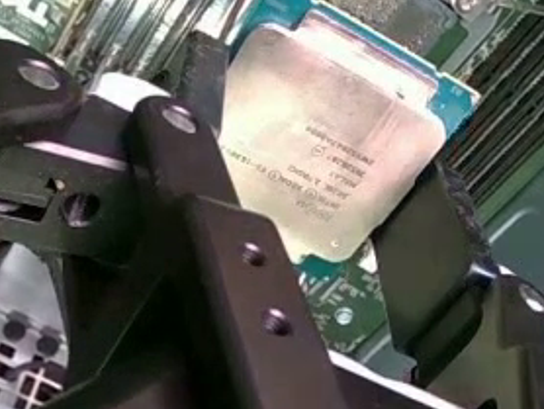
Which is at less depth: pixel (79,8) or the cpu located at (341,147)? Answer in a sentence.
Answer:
Of pixel (79,8) and the cpu located at (341,147), the camera is closer to the cpu located at (341,147).
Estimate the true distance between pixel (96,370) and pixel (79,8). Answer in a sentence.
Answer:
In the real scene, pixel (96,370) and pixel (79,8) are separated by 185 mm, point to point.
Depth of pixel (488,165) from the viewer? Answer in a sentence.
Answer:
In this image, the depth of pixel (488,165) is roughly 285 mm.
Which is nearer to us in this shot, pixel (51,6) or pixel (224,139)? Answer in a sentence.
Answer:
Out of pixel (51,6) and pixel (224,139), closest to the camera is pixel (224,139).
